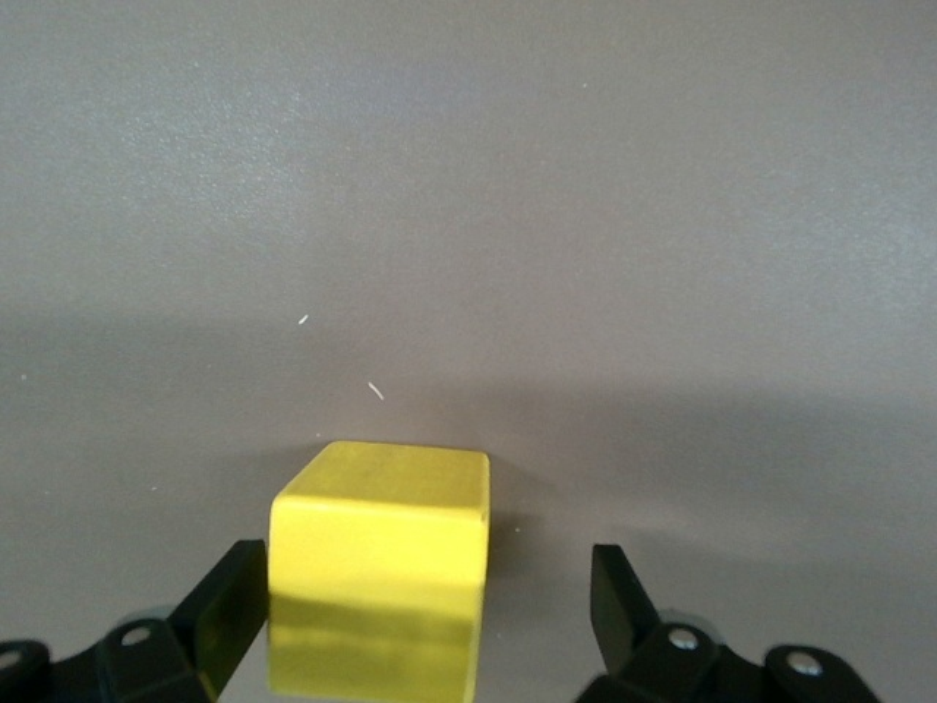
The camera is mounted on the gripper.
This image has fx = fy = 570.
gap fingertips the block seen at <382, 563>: 0.04 m
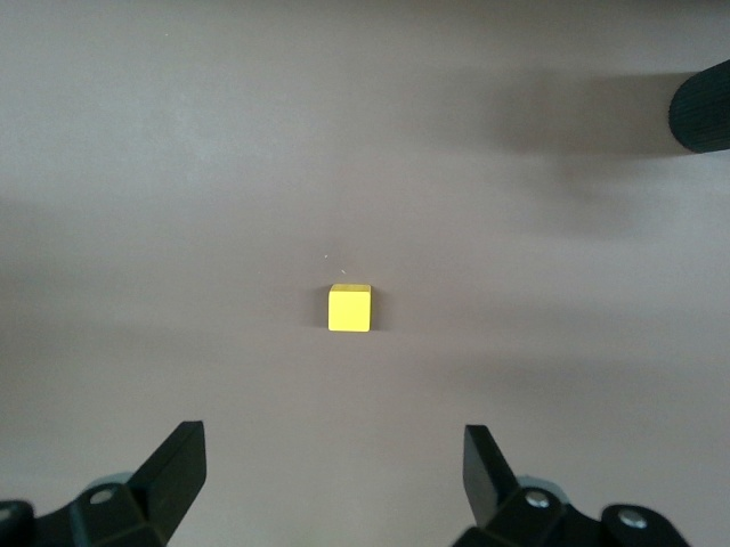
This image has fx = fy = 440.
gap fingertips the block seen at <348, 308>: 0.37 m
